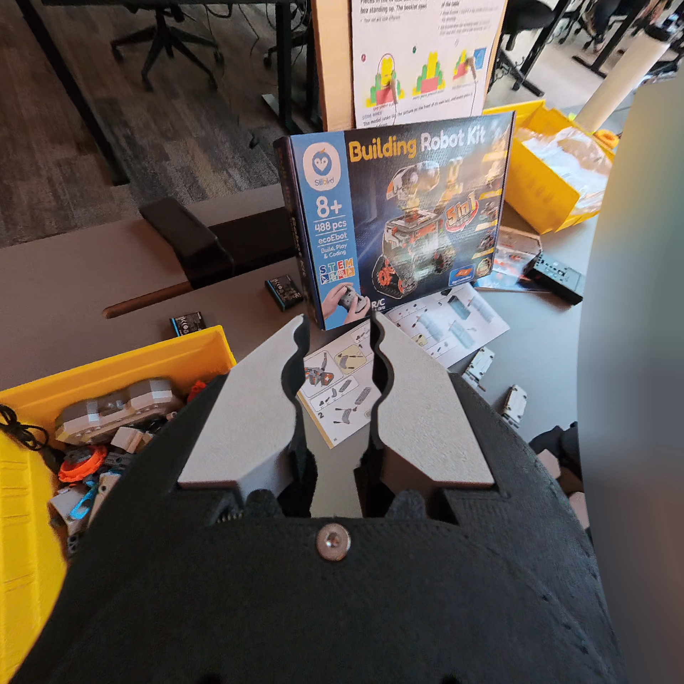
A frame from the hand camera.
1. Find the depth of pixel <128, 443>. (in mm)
295 millimetres
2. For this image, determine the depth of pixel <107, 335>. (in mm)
382 millimetres
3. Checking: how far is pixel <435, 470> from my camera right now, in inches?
2.6 inches
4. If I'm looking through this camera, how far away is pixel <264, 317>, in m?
0.429 metres
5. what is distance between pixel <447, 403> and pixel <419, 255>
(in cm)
36.5 centimetres
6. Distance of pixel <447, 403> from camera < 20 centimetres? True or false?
true
